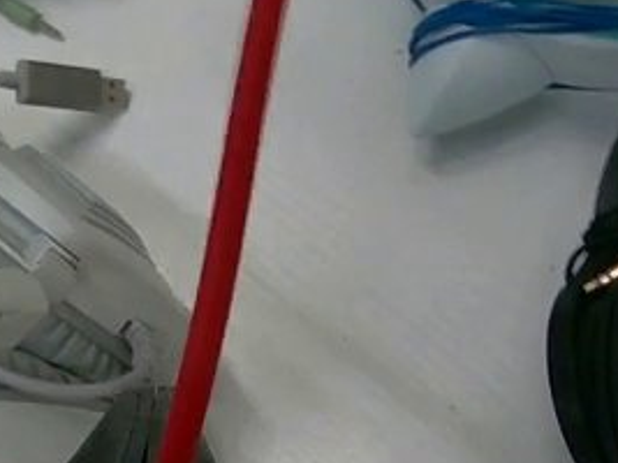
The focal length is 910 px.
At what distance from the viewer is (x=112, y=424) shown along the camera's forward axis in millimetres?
119

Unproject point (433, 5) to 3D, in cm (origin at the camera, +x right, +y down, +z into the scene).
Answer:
(4.5, -8.3, 34.9)

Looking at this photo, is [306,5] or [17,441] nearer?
[17,441]

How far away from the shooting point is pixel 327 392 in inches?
12.55

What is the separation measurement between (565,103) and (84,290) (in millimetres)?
203

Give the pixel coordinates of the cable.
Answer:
[251,93]

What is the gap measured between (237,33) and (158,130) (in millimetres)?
56

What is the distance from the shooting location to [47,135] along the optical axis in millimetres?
381

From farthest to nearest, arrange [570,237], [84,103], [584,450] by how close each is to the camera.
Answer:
[84,103]
[570,237]
[584,450]

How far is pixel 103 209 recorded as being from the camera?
27.9 centimetres

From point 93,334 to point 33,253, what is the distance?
0.029 meters

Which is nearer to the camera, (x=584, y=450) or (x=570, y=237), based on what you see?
(x=584, y=450)

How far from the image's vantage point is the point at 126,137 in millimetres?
376

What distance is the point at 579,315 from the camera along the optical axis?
0.877 feet

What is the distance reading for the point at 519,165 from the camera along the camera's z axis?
0.351 meters

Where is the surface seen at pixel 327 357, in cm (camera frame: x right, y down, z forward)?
(0.6, 4.5, 32.4)

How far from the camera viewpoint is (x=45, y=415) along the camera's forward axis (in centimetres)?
23.8

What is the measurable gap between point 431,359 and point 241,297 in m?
0.072
